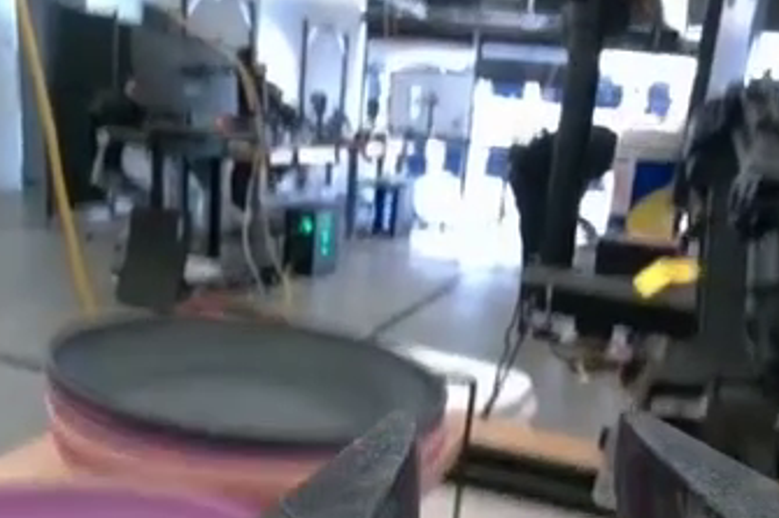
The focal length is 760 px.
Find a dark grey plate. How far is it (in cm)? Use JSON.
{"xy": [263, 386], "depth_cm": 41.9}
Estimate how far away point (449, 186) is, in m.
5.158
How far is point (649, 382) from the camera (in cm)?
41.5
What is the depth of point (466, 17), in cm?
501.4
